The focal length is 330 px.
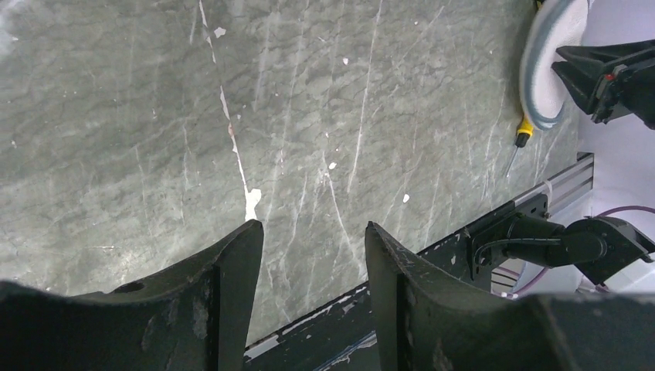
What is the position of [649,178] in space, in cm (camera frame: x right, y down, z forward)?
(55.5, -1.5, 56.8)

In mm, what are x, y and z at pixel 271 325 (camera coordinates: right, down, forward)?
(-50, 125, 303)

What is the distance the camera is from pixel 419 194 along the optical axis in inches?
14.95

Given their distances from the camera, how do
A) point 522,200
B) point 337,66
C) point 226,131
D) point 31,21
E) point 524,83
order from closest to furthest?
1. point 31,21
2. point 226,131
3. point 337,66
4. point 524,83
5. point 522,200

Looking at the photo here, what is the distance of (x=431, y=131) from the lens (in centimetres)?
37.4

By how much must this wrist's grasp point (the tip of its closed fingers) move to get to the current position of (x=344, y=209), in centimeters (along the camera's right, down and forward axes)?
(2.3, 0.4, 17.6)

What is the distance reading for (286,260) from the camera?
11.82 inches

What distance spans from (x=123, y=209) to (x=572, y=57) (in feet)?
1.702

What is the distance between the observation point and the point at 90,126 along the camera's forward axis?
206mm

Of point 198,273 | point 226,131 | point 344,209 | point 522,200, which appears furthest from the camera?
point 522,200

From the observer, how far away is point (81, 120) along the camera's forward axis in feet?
0.667

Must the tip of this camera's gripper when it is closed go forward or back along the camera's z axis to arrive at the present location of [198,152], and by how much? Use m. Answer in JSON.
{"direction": "forward", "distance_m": 0.095}

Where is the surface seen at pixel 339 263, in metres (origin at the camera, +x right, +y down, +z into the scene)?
(0.013, 0.076, 0.334)

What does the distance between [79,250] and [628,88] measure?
21.84 inches

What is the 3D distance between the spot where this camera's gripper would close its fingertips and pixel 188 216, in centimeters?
13.8

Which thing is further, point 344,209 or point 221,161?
point 344,209

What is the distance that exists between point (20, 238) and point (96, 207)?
1.63 inches

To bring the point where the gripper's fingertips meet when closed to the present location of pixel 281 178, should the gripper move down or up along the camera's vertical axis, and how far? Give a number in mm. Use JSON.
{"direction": "up", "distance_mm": 25}

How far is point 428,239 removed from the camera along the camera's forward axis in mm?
402

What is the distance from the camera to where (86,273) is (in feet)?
0.715

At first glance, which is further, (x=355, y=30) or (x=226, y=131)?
(x=355, y=30)

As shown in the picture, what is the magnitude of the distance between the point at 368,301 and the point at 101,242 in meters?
0.259

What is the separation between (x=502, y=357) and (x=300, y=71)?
0.268m

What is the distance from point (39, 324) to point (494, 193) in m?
0.505

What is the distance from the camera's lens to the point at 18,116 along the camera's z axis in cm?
18.8

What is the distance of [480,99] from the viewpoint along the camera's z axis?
1.356ft

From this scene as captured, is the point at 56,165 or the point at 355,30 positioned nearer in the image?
the point at 56,165
